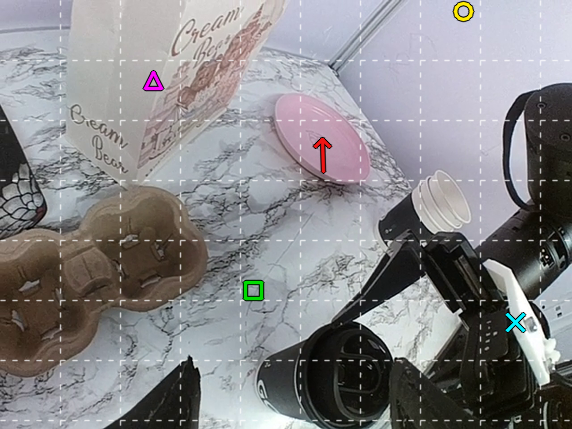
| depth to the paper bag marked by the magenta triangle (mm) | 183 |
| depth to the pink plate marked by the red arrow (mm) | 522 |
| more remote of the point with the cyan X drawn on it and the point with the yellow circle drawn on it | point with the yellow circle drawn on it |
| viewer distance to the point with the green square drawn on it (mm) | 317 |
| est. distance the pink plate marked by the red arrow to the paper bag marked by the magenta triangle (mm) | 374 |
